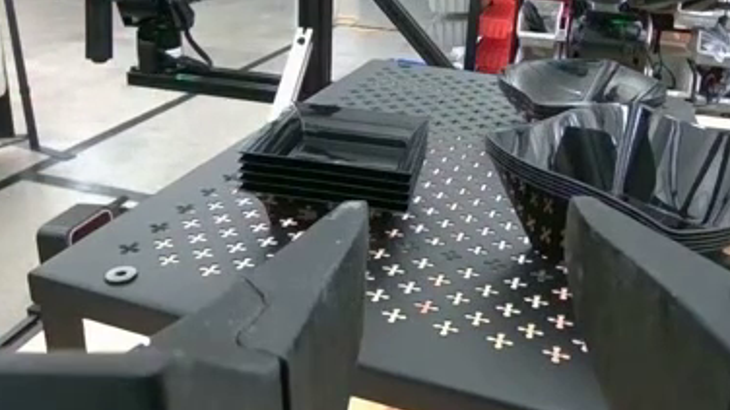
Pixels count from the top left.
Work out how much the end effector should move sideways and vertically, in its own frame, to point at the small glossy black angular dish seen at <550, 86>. right: 9.2 cm / down: 8.0 cm
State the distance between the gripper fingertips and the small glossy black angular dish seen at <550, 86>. around 34.6 cm
